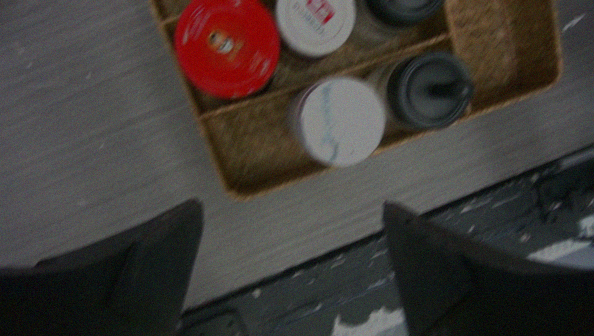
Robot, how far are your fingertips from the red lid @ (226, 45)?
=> 0.112 m
